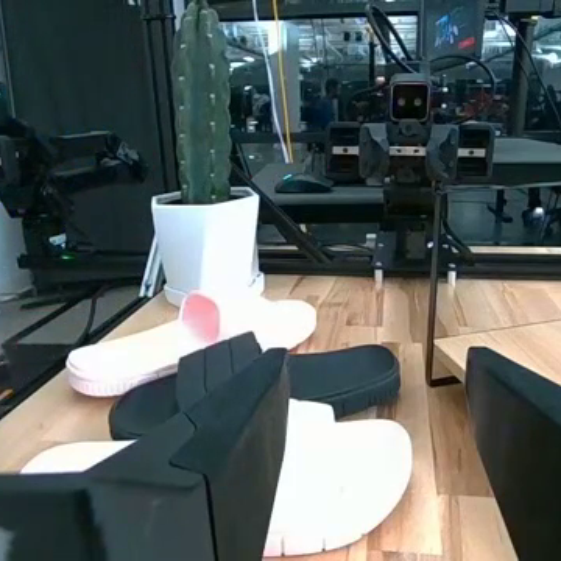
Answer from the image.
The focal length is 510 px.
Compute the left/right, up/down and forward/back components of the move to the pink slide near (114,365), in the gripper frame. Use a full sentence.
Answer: Move 216 millimetres to the left, 178 millimetres down and 308 millimetres forward.
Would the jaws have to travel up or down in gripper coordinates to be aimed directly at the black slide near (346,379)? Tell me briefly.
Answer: Move down.
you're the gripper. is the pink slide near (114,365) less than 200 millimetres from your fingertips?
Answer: No
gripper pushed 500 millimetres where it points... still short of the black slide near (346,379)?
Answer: No
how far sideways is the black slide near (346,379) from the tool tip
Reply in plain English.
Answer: 3 millimetres to the left to line up with the black slide near (346,379).
